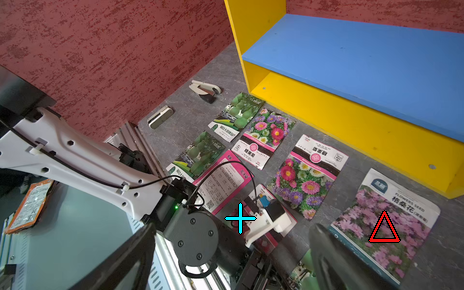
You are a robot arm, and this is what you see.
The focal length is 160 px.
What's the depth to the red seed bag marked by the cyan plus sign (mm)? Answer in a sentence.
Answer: The red seed bag marked by the cyan plus sign has a depth from the camera of 386 mm.
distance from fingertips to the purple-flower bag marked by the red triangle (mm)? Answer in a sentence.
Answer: The gap between the jaw tips and the purple-flower bag marked by the red triangle is about 363 mm.
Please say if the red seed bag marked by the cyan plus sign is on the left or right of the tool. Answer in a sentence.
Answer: The red seed bag marked by the cyan plus sign lies to the gripper's right.
